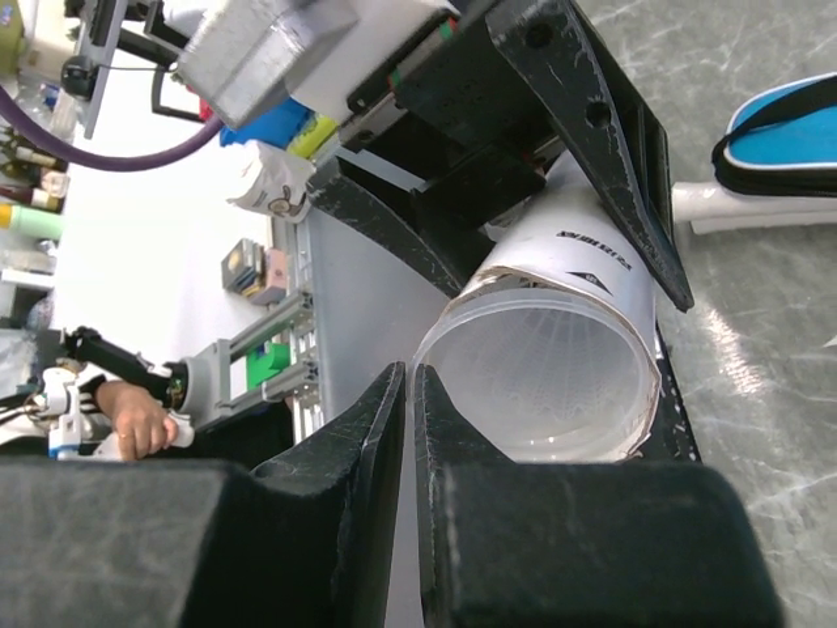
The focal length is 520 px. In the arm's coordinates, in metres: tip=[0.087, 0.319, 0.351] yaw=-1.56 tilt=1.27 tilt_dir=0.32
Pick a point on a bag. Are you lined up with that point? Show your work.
Bag: at (777, 149)
Spot straight below the gripper: (501, 387)
Error right in the picture: about 0.058 m
Error up in the picture: about 0.167 m
Picture right, in the arm's axes = (cos(yaw), sin(yaw)) = (cos(-1.56), sin(-1.56)) = (0.011, -1.000)
Picture up, in the arm's axes = (-sin(yaw), cos(yaw)) = (1.000, 0.011)
Move = error right * picture right + error up * picture up = 0.058 * (0.011, -1.000) + 0.167 * (1.000, 0.011) = (0.168, -0.056) m
New position = tip + move = (0.087, 0.319) + (0.168, -0.056) = (0.255, 0.263) m
Distance to move = sqrt(0.168^2 + (-0.056)^2) = 0.177 m
Lined up (within 0.02 m)? 0.177 >= 0.02, so no
